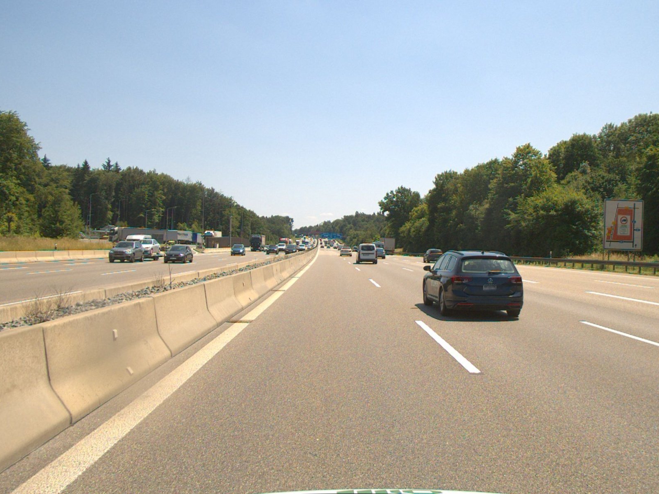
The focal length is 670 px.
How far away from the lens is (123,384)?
22.9 ft

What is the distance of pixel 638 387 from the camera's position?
24.1 feet

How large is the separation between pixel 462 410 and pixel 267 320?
812 centimetres

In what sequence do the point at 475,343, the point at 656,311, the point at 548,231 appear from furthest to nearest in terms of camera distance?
the point at 548,231
the point at 656,311
the point at 475,343

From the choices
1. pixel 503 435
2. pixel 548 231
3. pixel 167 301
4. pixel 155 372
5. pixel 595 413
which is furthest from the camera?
pixel 548 231

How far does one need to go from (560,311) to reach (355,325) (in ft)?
19.9

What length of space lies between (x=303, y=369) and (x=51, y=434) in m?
3.75

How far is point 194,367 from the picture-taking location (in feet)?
28.3

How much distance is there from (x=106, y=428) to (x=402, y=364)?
426 cm

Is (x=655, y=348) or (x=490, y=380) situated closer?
(x=490, y=380)

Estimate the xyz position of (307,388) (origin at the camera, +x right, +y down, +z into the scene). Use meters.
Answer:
(-0.25, 1.48, 7.32)

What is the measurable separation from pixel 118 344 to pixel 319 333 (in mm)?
5131

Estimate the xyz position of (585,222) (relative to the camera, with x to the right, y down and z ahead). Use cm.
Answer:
(2896, -267, 7435)

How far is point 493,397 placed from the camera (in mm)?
6931

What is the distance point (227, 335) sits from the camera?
11.7m

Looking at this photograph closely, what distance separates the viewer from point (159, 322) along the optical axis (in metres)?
9.31

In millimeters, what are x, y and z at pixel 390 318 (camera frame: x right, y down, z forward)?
(1338, 1497, 14635)

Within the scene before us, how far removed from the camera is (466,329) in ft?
41.2

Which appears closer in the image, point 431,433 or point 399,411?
point 431,433

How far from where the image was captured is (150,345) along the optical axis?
8616 millimetres

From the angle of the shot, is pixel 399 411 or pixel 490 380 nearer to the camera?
pixel 399 411

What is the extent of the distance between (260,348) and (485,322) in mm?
5655

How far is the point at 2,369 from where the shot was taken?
4.96 meters
